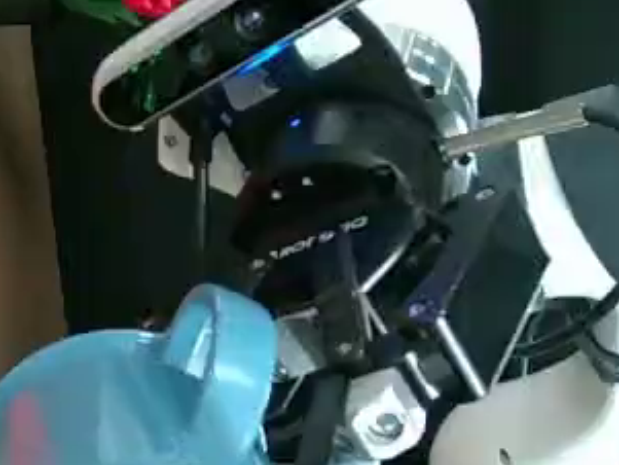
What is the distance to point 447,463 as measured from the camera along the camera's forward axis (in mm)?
432

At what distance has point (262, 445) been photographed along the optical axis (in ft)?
0.457

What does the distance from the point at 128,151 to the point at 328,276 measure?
1044 mm

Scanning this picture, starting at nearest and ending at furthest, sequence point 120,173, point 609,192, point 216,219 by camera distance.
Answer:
point 216,219
point 609,192
point 120,173

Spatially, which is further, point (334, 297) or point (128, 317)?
point (128, 317)

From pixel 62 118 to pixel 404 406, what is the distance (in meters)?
1.106

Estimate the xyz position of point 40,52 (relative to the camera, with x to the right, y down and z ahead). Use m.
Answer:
(-0.431, -0.289, 1.248)

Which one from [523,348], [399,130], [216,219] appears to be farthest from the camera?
[523,348]

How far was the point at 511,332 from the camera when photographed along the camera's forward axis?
0.266 m

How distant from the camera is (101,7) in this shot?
899 millimetres

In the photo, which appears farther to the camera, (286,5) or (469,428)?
(469,428)

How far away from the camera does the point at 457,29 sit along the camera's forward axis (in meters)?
0.364

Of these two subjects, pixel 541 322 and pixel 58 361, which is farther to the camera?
pixel 541 322

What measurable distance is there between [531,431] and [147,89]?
0.855ft

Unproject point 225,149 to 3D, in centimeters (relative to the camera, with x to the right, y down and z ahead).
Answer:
(-3.0, -2.9, 27.8)

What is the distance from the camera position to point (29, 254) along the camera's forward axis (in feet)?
4.136

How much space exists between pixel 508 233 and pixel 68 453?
7.14 inches

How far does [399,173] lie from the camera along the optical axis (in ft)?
0.825

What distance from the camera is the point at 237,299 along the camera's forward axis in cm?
14.8

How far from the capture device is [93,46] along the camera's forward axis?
48.43 inches

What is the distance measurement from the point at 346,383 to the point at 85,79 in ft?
3.563

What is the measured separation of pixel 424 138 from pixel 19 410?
160mm

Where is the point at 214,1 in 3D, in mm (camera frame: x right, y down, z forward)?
(-28, -68, 237)
